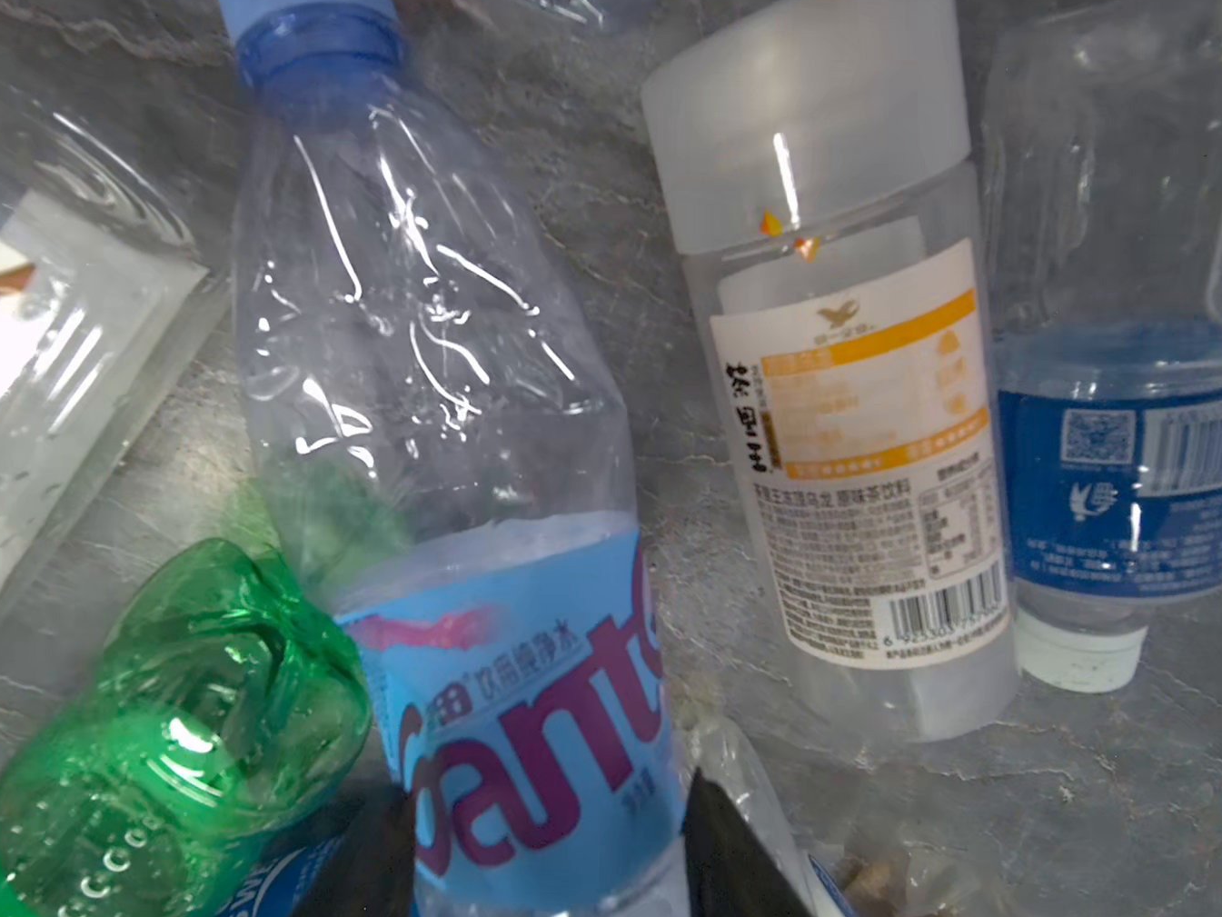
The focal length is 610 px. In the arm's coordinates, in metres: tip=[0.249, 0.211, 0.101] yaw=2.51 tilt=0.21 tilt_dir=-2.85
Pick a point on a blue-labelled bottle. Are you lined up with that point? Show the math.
Blue-labelled bottle: at (1190, 112)
Going straight down, the gripper lands at: (503, 553)
Offset right in the image ≈ 0.121 m
Offset up in the image ≈ 0.100 m
Image right, in the arm's axes = (cos(yaw), sin(yaw)) = (cos(2.51), sin(2.51)) = (-0.807, 0.590)
Image up, in the arm's axes = (-sin(yaw), cos(yaw)) = (-0.590, -0.807)
Move = offset right × image right + offset up × image up = 0.121 × (-0.807, 0.590) + 0.100 × (-0.590, -0.807) = (-0.157, -0.009) m
Goal = tip + move = (0.249, 0.211) + (-0.157, -0.009) = (0.092, 0.202) m
Distance to move = √((-0.157)² + (-0.009)²) = 0.157 m
Lined up (within 0.02 m)? 0.157 ≥ 0.02, so no
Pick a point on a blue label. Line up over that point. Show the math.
Blue label: at (1142, 486)
Going straight down, the gripper lands at: (503, 553)
Offset right in the image ≈ 0.136 m
Offset up in the image ≈ 0.033 m
Image right, in the arm's axes = (cos(yaw), sin(yaw)) = (cos(2.51), sin(2.51)) = (-0.807, 0.590)
Image up, in the arm's axes = (-sin(yaw), cos(yaw)) = (-0.590, -0.807)
Move = offset right × image right + offset up × image up = 0.136 × (-0.807, 0.590) + 0.033 × (-0.590, -0.807) = (-0.129, 0.054) m
Goal = tip + move = (0.249, 0.211) + (-0.129, 0.054) = (0.120, 0.265) m
Distance to move = √((-0.129)² + 0.054²) = 0.140 m
Lined up already (within 0.02 m)? 0.140 ≥ 0.02, so no
